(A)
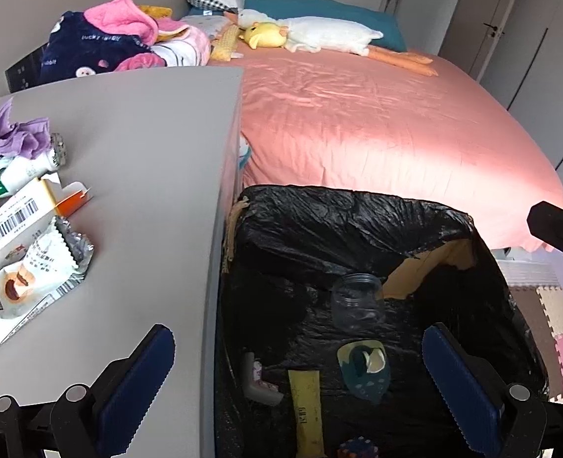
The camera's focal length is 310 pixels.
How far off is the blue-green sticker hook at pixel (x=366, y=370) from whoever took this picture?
40.0 centimetres

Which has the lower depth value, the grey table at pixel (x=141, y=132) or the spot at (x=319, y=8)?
the grey table at pixel (x=141, y=132)

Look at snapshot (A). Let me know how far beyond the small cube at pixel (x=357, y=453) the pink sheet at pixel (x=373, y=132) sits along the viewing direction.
56.9 centimetres

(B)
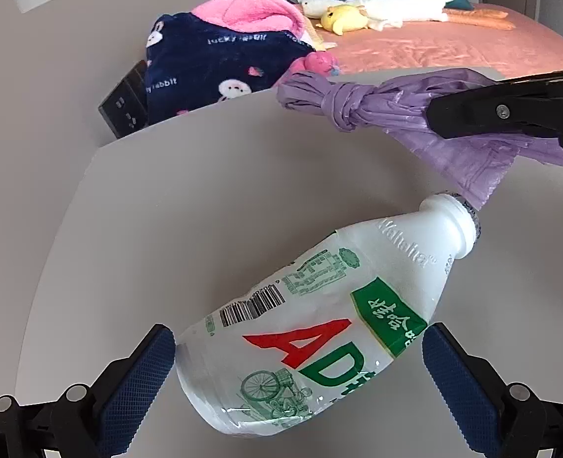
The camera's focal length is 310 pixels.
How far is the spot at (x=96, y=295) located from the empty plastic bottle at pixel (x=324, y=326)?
17.4 centimetres

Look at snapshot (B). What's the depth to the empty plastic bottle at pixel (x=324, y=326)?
10.7 centimetres

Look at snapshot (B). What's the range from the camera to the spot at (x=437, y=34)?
101.1 centimetres

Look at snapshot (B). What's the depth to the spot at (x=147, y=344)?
9.1 centimetres

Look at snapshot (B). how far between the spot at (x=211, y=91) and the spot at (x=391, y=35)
104.6 centimetres

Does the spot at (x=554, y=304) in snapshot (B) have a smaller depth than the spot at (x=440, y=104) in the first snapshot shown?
yep

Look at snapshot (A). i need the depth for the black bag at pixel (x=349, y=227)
38.3 centimetres

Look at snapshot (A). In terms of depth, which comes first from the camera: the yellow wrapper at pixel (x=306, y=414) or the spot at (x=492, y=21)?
the yellow wrapper at pixel (x=306, y=414)

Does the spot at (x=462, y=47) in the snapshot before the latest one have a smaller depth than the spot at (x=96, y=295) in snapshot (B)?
nope

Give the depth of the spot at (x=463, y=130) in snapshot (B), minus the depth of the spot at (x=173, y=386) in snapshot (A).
-3.0 centimetres

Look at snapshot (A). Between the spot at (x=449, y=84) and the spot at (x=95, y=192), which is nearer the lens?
the spot at (x=95, y=192)

